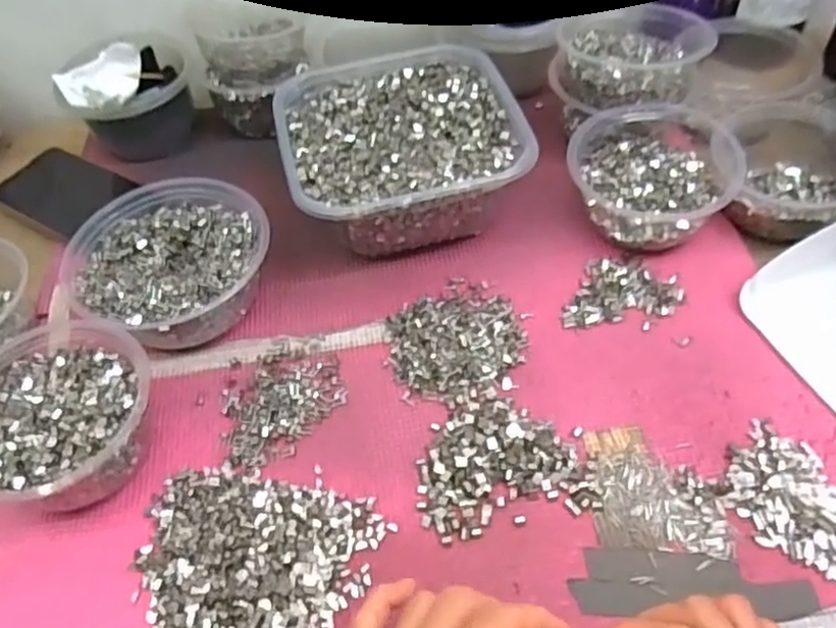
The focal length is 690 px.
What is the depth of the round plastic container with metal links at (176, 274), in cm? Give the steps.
Edge pixels: (61, 263), (263, 263)
Physical size ≈ 14.5 cm
Size in pixels = 263 − 61 = 202 px
Distance from the camera = focal length × physical size / size in pixels = 690 × 14.5 / 202 = 49.5 cm
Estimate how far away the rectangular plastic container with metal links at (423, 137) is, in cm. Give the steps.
Edge pixels: (285, 177), (531, 126)
Physical size ≈ 19.7 cm
Size in pixels = √((531 − 285)² + (177 − 126)²) = 251 px
Distance from the camera = focal length × physical size / size in pixels = 690 × 19.7 / 251 = 54.2 cm
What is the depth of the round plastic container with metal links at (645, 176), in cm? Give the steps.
Edge pixels: (568, 172), (745, 172)
Physical size ≈ 13.2 cm
Size in pixels = 745 − 568 = 177 px
Distance from the camera = focal length × physical size / size in pixels = 690 × 13.2 / 177 = 51.5 cm
